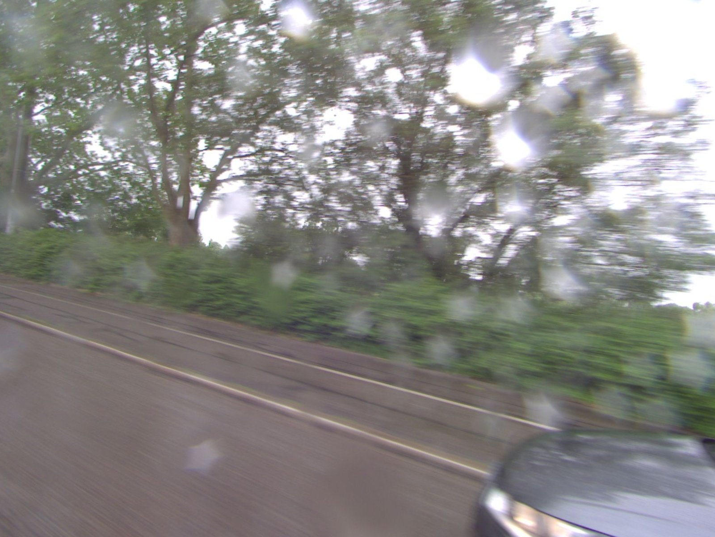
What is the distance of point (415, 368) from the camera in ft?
26.5

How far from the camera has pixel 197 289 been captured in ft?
36.7

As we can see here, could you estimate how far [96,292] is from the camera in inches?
516

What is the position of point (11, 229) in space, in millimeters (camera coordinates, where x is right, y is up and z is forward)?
(-14034, 1534, 17225)

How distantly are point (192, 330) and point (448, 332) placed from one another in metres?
5.16

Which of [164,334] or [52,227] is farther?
[52,227]

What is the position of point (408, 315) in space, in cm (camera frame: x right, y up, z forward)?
(97, -88, 852)

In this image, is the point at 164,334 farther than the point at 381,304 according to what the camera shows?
No

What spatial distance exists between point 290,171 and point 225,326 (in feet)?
12.9

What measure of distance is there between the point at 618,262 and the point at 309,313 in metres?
5.85

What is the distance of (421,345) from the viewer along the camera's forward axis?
8487 mm

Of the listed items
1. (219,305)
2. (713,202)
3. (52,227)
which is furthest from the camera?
(52,227)

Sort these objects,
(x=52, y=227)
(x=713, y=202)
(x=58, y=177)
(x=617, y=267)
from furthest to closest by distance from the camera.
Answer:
(x=58, y=177) > (x=52, y=227) > (x=617, y=267) > (x=713, y=202)

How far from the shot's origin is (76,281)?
542 inches

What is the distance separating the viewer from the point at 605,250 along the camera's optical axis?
367 inches

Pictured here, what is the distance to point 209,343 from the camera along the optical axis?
7.74 m

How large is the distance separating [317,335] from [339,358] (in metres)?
1.40

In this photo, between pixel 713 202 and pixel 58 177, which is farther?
pixel 58 177

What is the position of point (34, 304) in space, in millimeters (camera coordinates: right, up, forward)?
(-7123, -775, 9335)

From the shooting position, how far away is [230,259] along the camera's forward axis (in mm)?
12996

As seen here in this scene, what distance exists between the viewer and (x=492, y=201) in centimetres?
869

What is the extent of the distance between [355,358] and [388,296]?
5.25 feet

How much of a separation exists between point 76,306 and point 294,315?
202 inches
